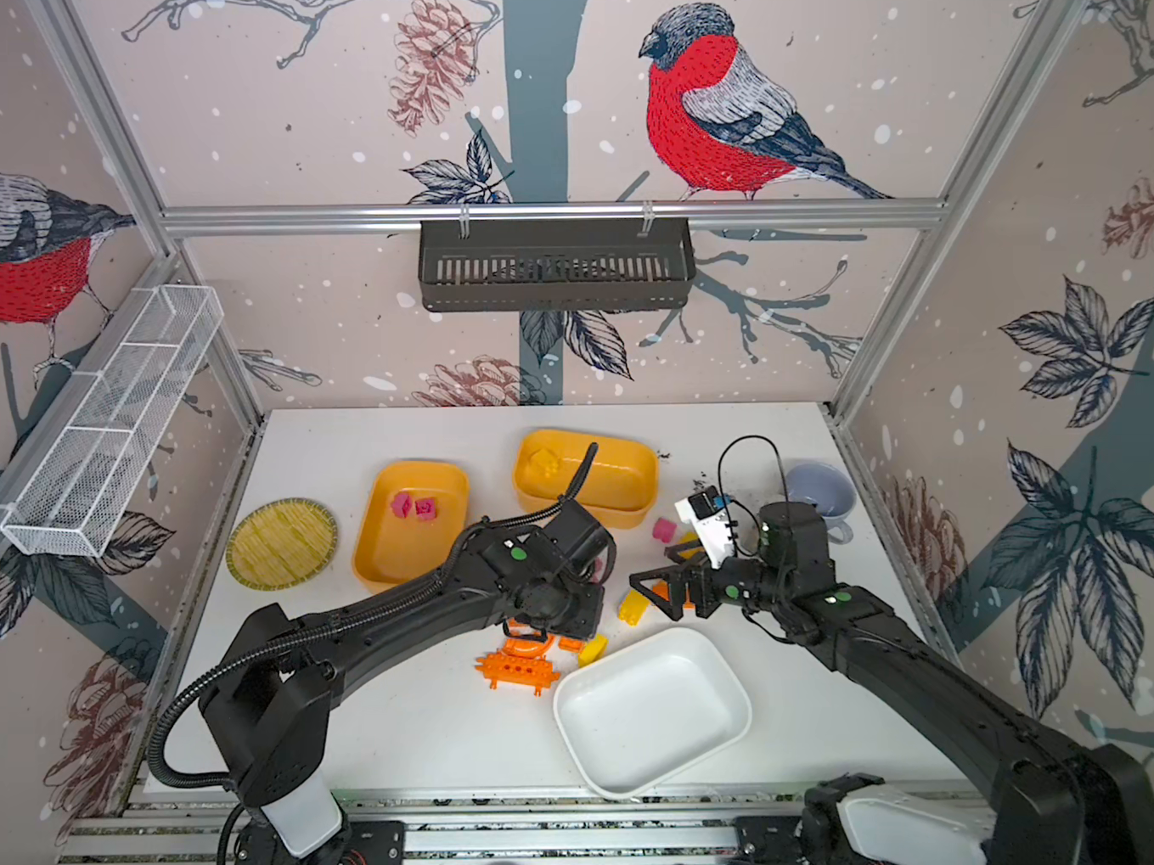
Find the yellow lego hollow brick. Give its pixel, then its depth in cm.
(543, 460), 113.3 cm
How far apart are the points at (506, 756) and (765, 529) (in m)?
0.46
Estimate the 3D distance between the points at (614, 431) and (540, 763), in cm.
63.4
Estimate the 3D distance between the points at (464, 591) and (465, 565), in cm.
2.9
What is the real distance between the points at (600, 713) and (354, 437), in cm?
70.1
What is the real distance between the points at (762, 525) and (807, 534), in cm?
4.9
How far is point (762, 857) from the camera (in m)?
0.73
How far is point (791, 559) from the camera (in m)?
0.66
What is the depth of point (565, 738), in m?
0.77
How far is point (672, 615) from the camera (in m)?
0.74
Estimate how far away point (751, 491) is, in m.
1.12
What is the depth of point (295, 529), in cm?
106.2
